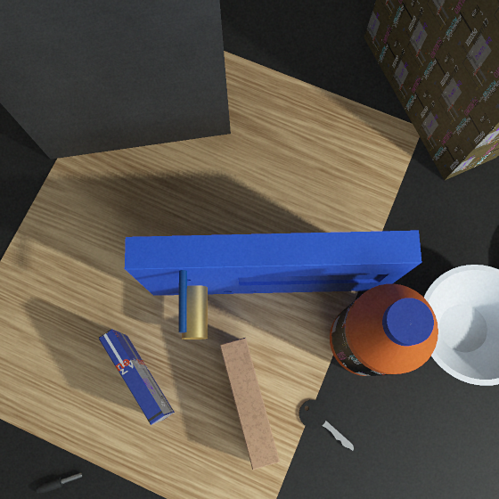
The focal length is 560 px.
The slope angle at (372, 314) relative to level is 56 degrees.
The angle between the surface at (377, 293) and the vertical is 34 degrees.
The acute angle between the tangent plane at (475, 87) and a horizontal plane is 90 degrees.
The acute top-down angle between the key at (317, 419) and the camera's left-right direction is 32 degrees.
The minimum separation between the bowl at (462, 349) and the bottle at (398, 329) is 0.5 centimetres.
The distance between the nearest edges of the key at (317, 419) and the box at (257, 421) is 2.7 centimetres.
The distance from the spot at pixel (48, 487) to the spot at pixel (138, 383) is 12.8 centimetres.
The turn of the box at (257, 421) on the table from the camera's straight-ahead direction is 15 degrees.
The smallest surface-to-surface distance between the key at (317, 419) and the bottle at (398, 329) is 3.6 centimetres.
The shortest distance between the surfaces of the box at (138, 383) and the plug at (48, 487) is 7.8 centimetres.
